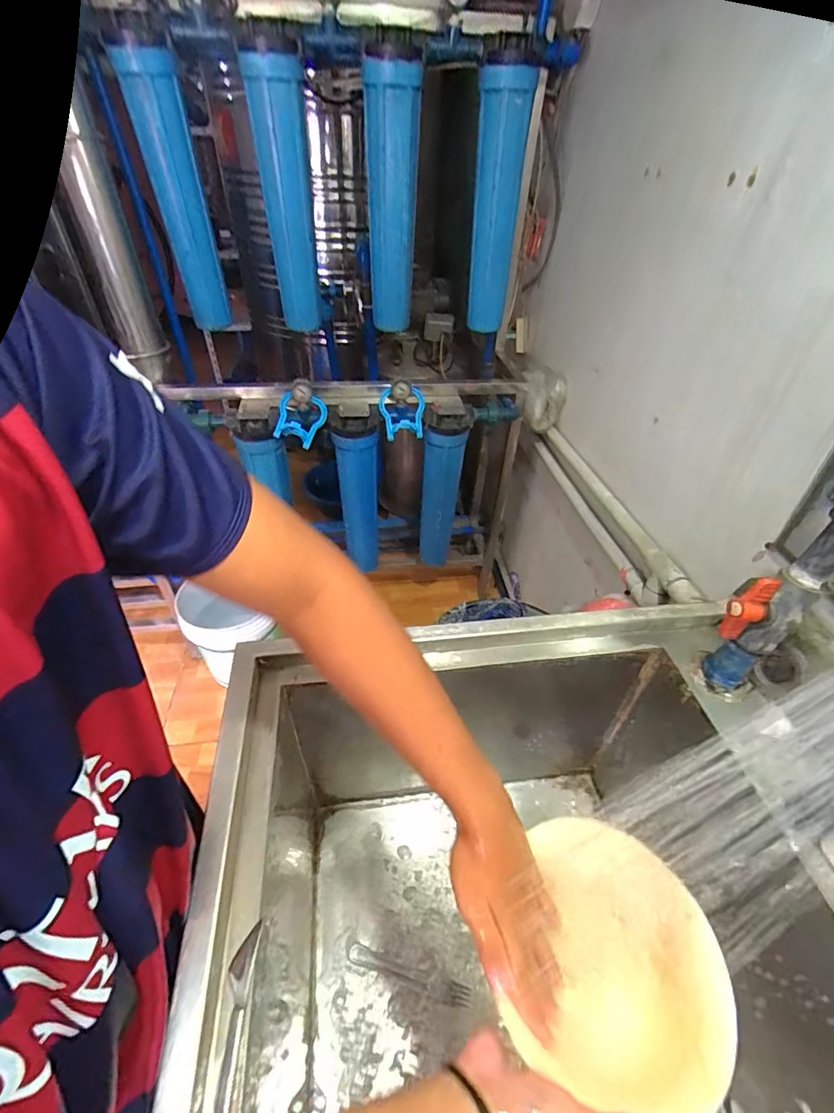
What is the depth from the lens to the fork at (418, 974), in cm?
66.6
